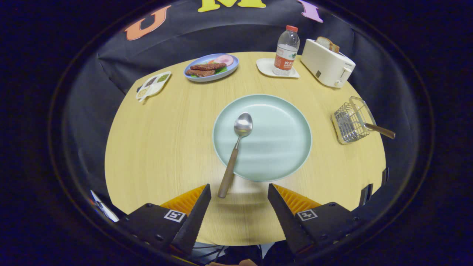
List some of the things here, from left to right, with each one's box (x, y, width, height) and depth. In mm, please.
blue oval plate: [184, 54, 55, 28]; 387 mm
light green plate: [212, 94, 100, 88]; 239 mm
metal spoon: [218, 112, 35, 86]; 251 mm
white square plate: [256, 58, 44, 20]; 364 mm

